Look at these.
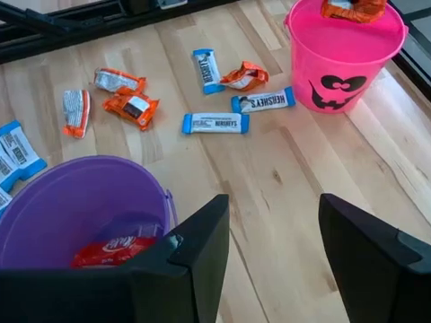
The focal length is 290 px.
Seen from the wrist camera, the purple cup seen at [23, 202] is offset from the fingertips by 217 mm left.
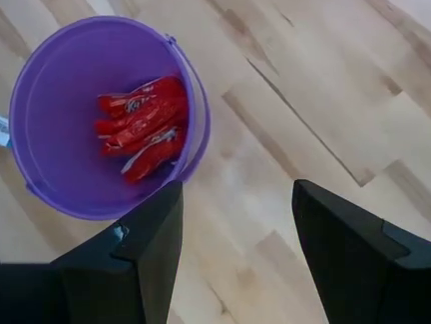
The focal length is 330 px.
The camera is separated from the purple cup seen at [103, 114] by 325 mm.
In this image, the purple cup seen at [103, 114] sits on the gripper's left.
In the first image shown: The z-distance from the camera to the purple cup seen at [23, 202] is 257 mm.
